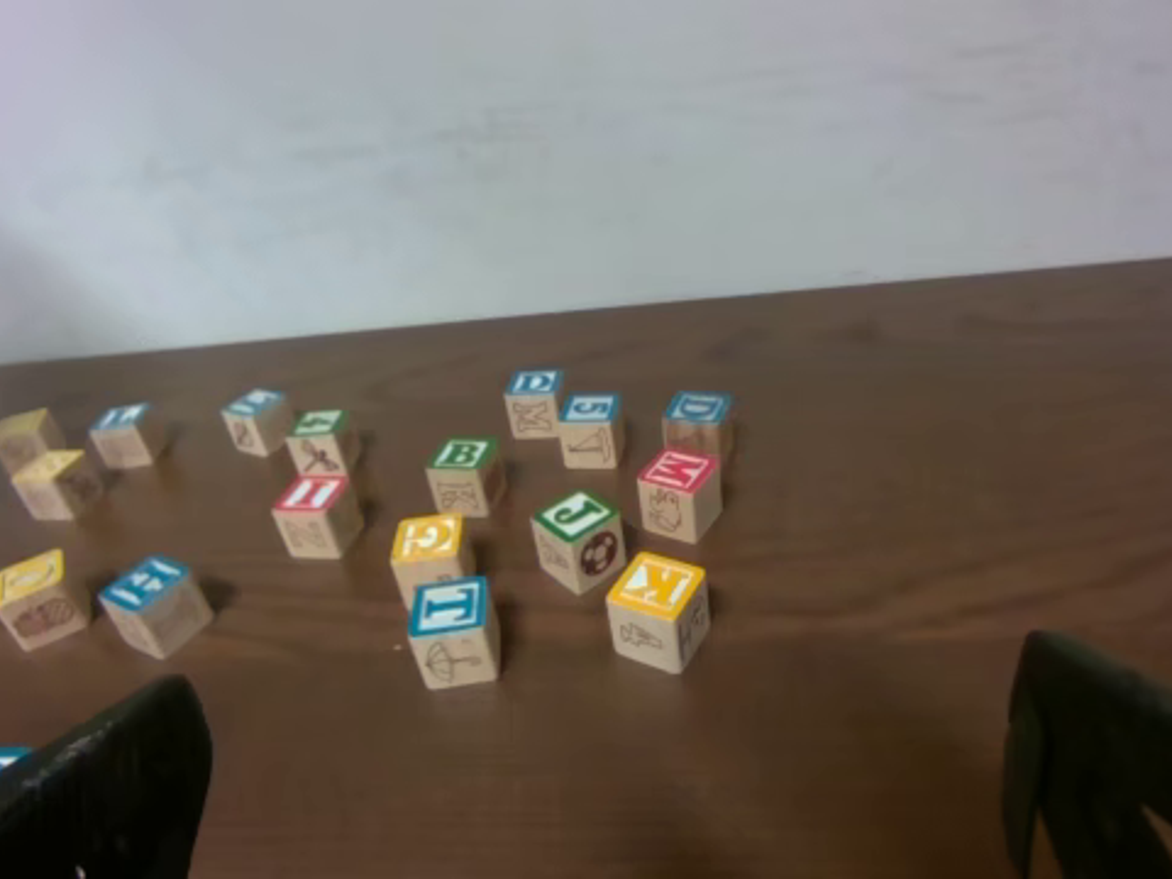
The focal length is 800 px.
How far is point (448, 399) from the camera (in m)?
0.53
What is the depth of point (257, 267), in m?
0.64
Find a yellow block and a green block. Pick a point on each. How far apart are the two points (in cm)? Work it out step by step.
Yellow block: pixel (655, 587), depth: about 30.6 cm
Green block: pixel (579, 511), depth: about 35.5 cm
Offset across the image: about 3.8 cm
Depth offset = 35.5 - 30.6 = 4.9 cm
Total distance = sqrt(offset across the image^2 + depth offset^2) = sqrt(3.8^2 + 4.9^2) = 6.2 cm
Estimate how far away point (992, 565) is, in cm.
33.4
